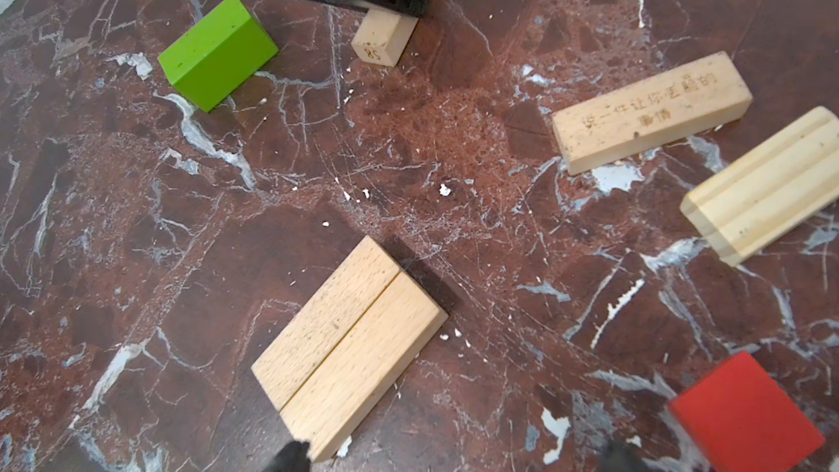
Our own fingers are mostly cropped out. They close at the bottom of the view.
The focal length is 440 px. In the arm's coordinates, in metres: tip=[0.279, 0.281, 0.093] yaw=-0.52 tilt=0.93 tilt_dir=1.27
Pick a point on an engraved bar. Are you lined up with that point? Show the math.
Engraved bar: pixel (650, 111)
Spot straight below the gripper: (507, 447)
Offset right in the picture ≈ 0.072 m
Offset up in the picture ≈ 0.120 m
Picture right, in the arm's axes = (cos(yaw), sin(yaw)) = (cos(-0.52), sin(-0.52)) = (0.868, -0.497)
Picture up, in the arm's axes = (-sin(yaw), cos(yaw)) = (0.497, 0.868)
Move = offset right × picture right + offset up × picture up = 0.072 × (0.868, -0.497) + 0.120 × (0.497, 0.868) = (0.122, 0.068) m
New position = tip + move = (0.279, 0.281) + (0.122, 0.068) = (0.401, 0.349) m
Distance to move = √(0.122² + 0.068²) = 0.140 m
Lined up (within 0.02 m)? 0.140 ≥ 0.02, so no
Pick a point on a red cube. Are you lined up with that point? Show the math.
Red cube: pixel (745, 423)
Spot straight below the gripper: (507, 447)
Offset right in the picture ≈ 0.079 m
Offset up in the picture ≈ 0.006 m
Picture right, in the arm's axes = (cos(yaw), sin(yaw)) = (cos(-0.52), sin(-0.52)) = (0.868, -0.497)
Picture up, in the arm's axes = (-sin(yaw), cos(yaw)) = (0.497, 0.868)
Move = offset right × picture right + offset up × picture up = 0.079 × (0.868, -0.497) + 0.006 × (0.497, 0.868) = (0.072, -0.034) m
New position = tip + move = (0.279, 0.281) + (0.072, -0.034) = (0.351, 0.247) m
Distance to move = √(0.072² + (-0.034)²) = 0.080 m
Lined up (within 0.02 m)? 0.080 ≥ 0.02, so no
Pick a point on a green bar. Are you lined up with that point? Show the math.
Green bar: pixel (218, 51)
Spot straight below the gripper: (507, 447)
Offset right in the picture ≈ -0.155 m
Offset up in the picture ≈ 0.200 m
Picture right, in the arm's axes = (cos(yaw), sin(yaw)) = (cos(-0.52), sin(-0.52)) = (0.868, -0.497)
Picture up, in the arm's axes = (-sin(yaw), cos(yaw)) = (0.497, 0.868)
Move = offset right × picture right + offset up × picture up = -0.155 × (0.868, -0.497) + 0.200 × (0.497, 0.868) = (-0.035, 0.251) m
New position = tip + move = (0.279, 0.281) + (-0.035, 0.251) = (0.244, 0.532) m
Distance to move = √((-0.035)² + 0.251²) = 0.253 m
Lined up (within 0.02 m)? 0.253 ≥ 0.02, so no
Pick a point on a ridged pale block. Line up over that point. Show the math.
Ridged pale block: pixel (780, 185)
Spot straight below the gripper: (507, 447)
Offset right in the picture ≈ 0.110 m
Offset up in the picture ≈ 0.081 m
Picture right, in the arm's axes = (cos(yaw), sin(yaw)) = (cos(-0.52), sin(-0.52)) = (0.868, -0.497)
Picture up, in the arm's axes = (-sin(yaw), cos(yaw)) = (0.497, 0.868)
Move = offset right × picture right + offset up × picture up = 0.110 × (0.868, -0.497) + 0.081 × (0.497, 0.868) = (0.136, 0.016) m
New position = tip + move = (0.279, 0.281) + (0.136, 0.016) = (0.415, 0.297) m
Distance to move = √(0.136² + 0.016²) = 0.137 m
Lined up before moving (within 0.02 m)? 0.137 ≥ 0.02, so no
